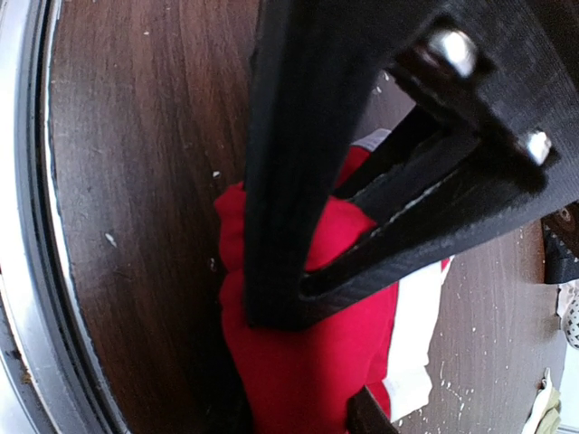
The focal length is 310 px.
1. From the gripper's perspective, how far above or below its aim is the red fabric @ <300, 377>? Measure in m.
0.025 m up
